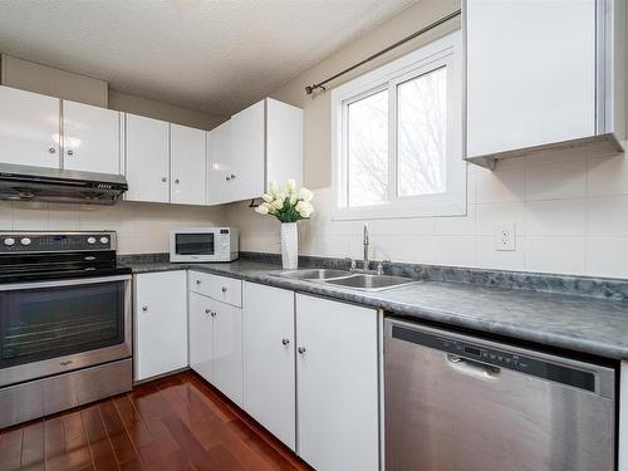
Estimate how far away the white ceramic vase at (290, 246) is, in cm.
221.9
